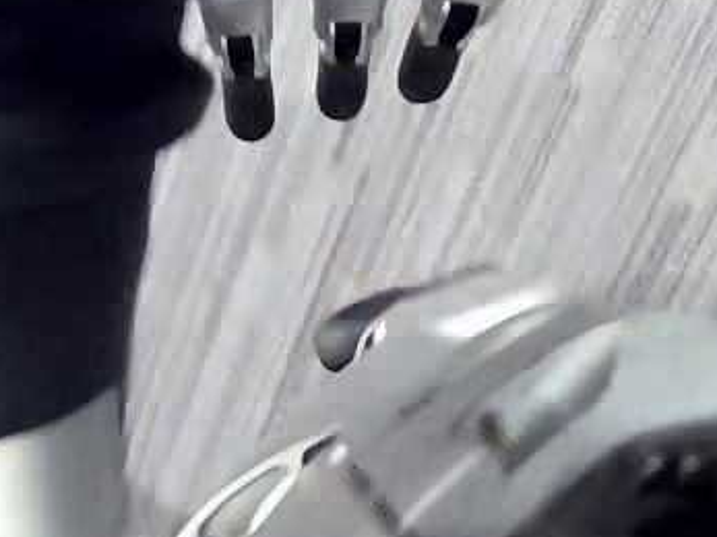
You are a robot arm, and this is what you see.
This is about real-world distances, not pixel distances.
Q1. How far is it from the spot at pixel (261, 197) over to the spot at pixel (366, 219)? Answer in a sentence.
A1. A straight line from the spot at pixel (261, 197) to the spot at pixel (366, 219) would be 116 millimeters long.

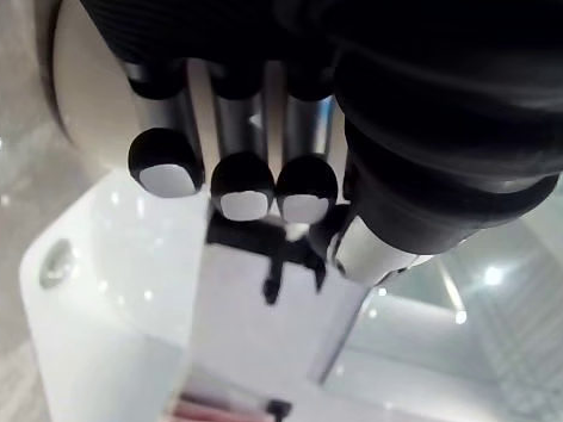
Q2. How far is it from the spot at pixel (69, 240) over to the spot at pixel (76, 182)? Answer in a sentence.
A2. A straight line from the spot at pixel (69, 240) to the spot at pixel (76, 182) would be 298 millimeters long.

